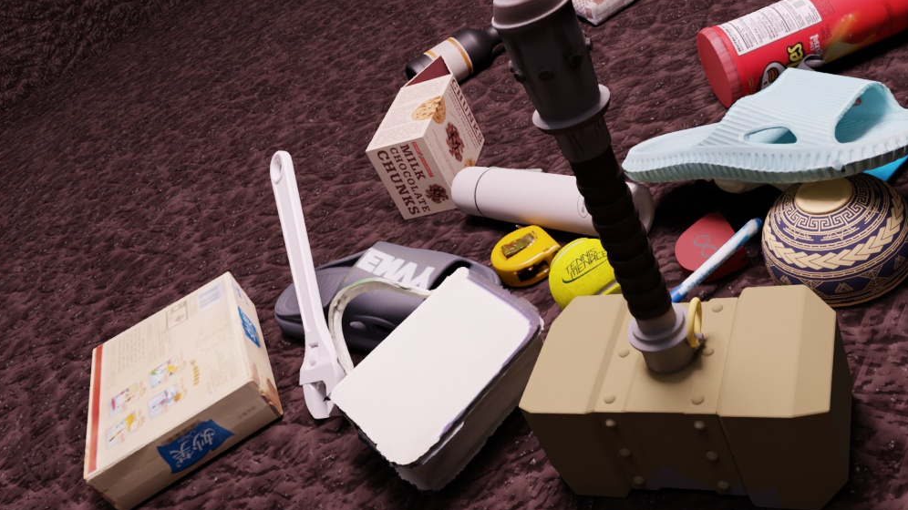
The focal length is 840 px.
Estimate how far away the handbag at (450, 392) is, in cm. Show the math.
Opposite edges: (371, 447), (522, 298)
Real size across the line of sight ~ 16.6 cm
Size in pixels = sqrt((522 - 371)**2 + (447 - 298)**2) = 212 px
Depth = focal length * real size / size in pixels = 840 * 16.6 / 212 = 65.8 cm
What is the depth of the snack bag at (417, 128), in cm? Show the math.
Opposite edges: (393, 99), (455, 207)
Real size across the line of sight ~ 14.6 cm
Size in pixels = sqrt((455 - 393)**2 + (207 - 99)**2) = 125 px
Depth = focal length * real size / size in pixels = 840 * 14.6 / 125 = 98.1 cm
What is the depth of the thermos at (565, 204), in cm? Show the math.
Opposite edges: (450, 187), (653, 215)
Real size across the line of sight ~ 19.7 cm
Size in pixels = sqrt((653 - 450)**2 + (215 - 187)**2) = 205 px
Depth = focal length * real size / size in pixels = 840 * 19.7 / 205 = 80.7 cm
